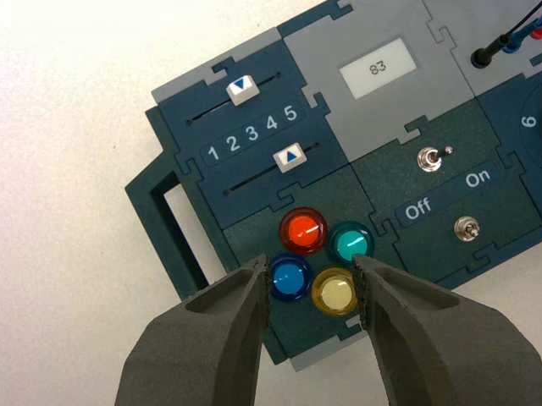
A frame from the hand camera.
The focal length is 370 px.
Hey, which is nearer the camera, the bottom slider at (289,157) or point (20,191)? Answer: the bottom slider at (289,157)
